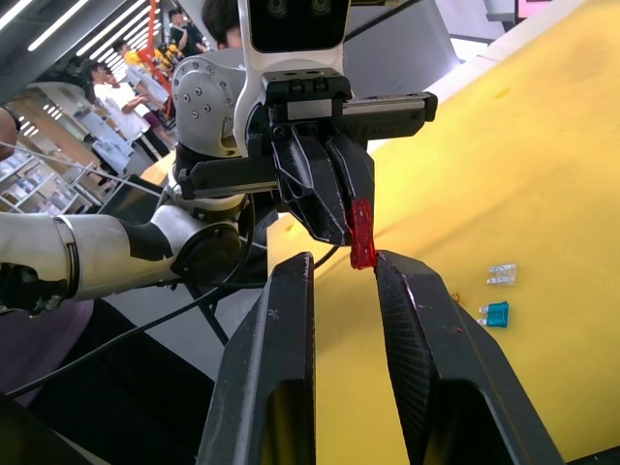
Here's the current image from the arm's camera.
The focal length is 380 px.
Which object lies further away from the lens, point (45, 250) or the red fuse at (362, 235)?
point (45, 250)

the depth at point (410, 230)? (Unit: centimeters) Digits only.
36.4

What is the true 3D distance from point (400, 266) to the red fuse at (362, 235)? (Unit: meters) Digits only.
0.017

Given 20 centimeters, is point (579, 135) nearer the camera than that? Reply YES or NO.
NO.

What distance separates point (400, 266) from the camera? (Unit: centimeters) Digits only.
8.3

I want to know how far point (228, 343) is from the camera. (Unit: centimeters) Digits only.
6.5

